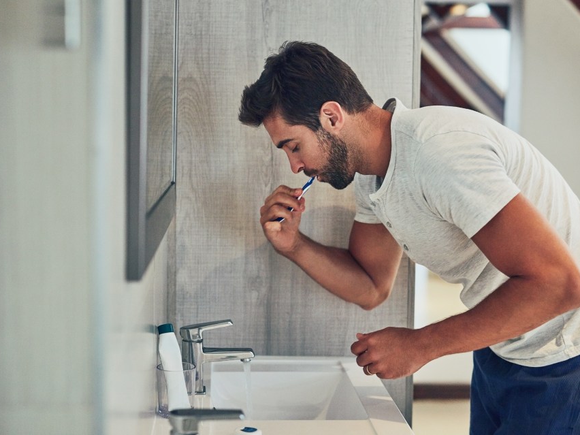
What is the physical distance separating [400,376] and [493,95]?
6673mm

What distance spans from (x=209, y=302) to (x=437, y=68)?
682 cm

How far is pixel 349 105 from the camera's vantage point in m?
1.34

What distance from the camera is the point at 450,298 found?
255 inches

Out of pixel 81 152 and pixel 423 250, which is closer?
pixel 81 152

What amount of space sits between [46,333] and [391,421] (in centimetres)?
87

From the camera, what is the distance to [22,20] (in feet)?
1.67

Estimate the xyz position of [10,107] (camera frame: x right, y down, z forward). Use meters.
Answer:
(-0.21, -0.08, 0.52)

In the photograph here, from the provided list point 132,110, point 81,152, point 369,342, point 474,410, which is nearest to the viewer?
point 81,152

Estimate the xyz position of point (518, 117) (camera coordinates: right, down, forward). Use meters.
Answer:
(1.21, -0.53, 3.56)

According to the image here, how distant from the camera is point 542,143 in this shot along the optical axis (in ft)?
11.6

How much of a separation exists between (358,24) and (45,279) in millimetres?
1218

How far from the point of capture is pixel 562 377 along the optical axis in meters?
1.32

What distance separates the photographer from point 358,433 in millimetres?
1183

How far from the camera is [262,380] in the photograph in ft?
5.11

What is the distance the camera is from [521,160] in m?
1.26

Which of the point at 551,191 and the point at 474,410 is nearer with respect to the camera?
the point at 551,191

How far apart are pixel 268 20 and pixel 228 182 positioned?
0.39 m

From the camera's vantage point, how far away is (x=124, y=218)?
682mm

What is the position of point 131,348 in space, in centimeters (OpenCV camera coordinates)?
(-19, 16, 80)

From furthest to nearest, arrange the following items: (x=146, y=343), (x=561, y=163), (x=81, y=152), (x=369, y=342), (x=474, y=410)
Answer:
(x=561, y=163) → (x=474, y=410) → (x=369, y=342) → (x=146, y=343) → (x=81, y=152)

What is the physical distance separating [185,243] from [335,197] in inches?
14.8

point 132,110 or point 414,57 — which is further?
point 414,57
